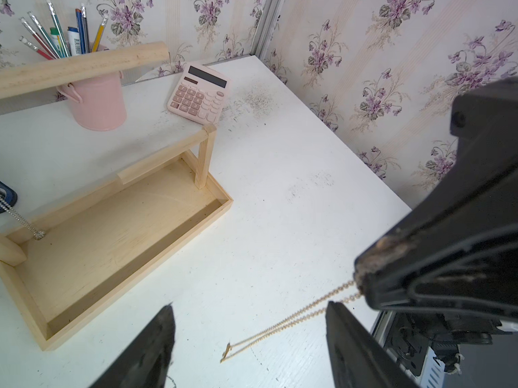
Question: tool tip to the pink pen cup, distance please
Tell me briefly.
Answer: Something like 44.3 cm.

